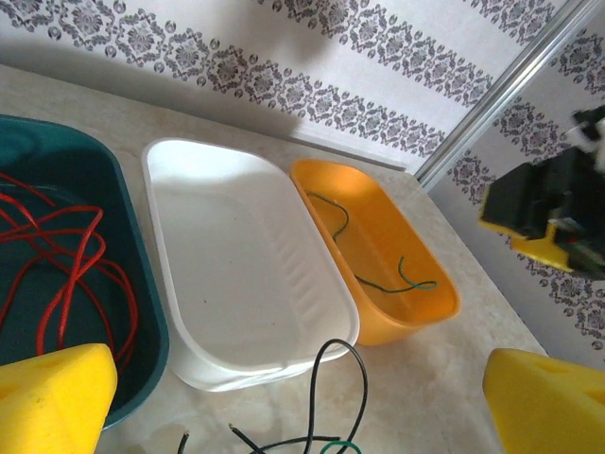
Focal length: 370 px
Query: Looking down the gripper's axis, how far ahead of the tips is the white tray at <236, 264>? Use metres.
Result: 0.256
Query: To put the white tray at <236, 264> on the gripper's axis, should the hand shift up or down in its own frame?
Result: down
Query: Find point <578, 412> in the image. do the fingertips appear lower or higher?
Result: Higher.
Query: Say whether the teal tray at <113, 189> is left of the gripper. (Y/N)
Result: Y.
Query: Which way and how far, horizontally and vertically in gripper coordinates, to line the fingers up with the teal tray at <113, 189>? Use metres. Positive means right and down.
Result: (-0.147, 0.028)
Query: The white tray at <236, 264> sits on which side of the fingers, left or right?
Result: left
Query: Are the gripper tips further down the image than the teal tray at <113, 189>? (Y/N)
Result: Y.
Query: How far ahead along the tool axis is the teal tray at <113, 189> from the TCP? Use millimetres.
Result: 208
